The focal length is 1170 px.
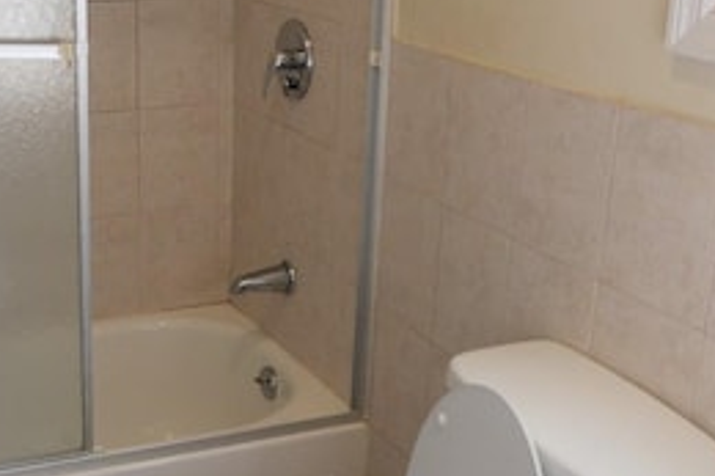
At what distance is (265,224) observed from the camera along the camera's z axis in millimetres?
3070

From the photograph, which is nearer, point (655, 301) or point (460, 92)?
point (655, 301)

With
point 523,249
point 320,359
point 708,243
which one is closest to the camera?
point 708,243

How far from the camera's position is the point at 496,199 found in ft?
6.82

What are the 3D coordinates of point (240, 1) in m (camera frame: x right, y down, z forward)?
(-0.31, -0.62, 3.07)

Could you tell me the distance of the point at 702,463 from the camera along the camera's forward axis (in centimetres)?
163

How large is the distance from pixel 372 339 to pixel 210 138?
913 mm

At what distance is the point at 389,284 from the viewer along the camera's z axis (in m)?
2.47

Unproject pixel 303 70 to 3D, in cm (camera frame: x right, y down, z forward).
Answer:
(-13, -39, 273)

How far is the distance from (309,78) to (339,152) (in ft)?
0.72

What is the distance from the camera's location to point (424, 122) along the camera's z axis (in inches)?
89.2

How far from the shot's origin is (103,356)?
310cm

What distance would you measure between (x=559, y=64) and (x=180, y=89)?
1.44 m

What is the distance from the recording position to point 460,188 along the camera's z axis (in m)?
2.18

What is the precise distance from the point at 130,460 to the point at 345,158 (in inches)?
31.3

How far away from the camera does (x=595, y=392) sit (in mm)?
1787

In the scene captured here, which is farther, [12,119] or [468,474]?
[12,119]

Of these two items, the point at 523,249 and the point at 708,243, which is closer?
the point at 708,243

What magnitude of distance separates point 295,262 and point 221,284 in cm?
51

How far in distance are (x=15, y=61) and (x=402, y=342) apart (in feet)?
3.14

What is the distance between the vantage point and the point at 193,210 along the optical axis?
10.6 feet

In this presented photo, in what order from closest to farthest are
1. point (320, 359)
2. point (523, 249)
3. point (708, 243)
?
1. point (708, 243)
2. point (523, 249)
3. point (320, 359)

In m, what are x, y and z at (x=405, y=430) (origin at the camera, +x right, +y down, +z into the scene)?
(0.09, 0.40, 2.46)
